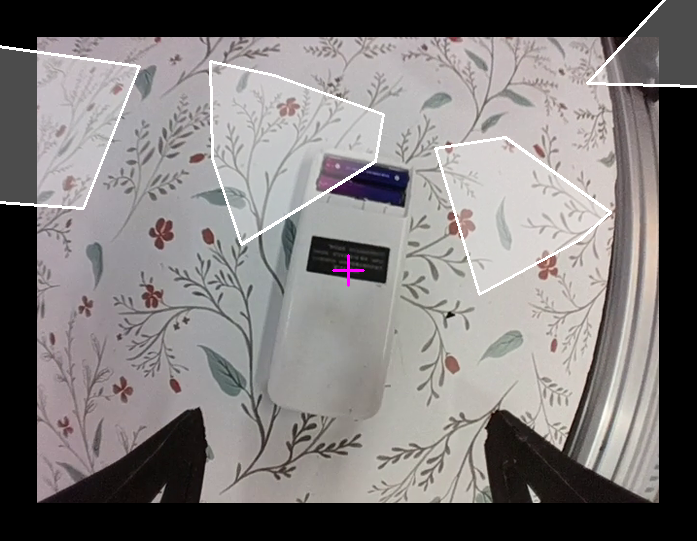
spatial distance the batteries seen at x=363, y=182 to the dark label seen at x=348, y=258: 0.040 m.
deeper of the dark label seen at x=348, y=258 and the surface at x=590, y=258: The surface at x=590, y=258.
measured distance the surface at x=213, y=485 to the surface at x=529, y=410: 0.187 m.
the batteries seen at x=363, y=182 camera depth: 0.163 m.
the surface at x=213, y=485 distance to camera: 0.146 m.
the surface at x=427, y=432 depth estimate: 0.159 m.
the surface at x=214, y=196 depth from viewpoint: 0.172 m.
